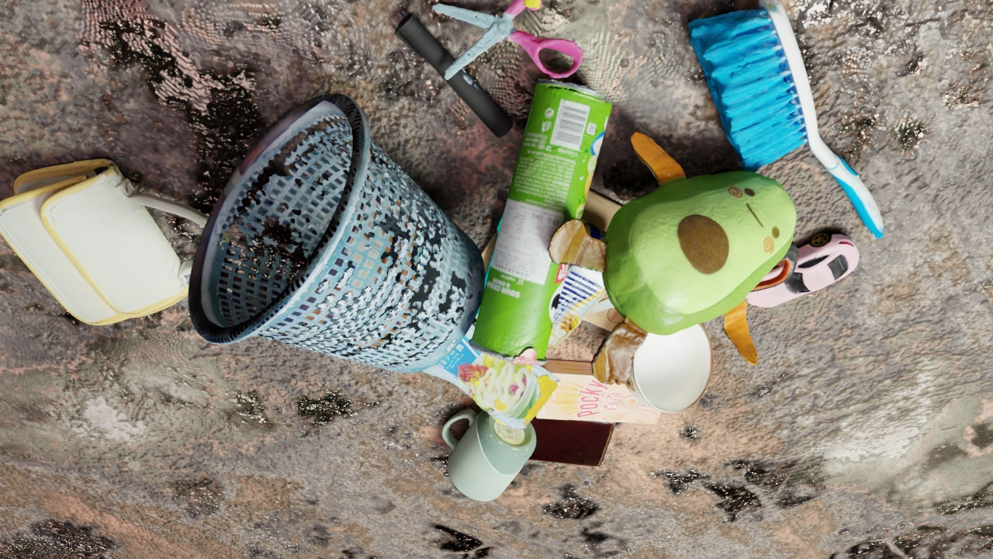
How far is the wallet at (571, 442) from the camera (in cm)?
94.3
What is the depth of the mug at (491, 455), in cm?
90.7
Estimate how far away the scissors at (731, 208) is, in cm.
71.7
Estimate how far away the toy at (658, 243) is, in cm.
61.8
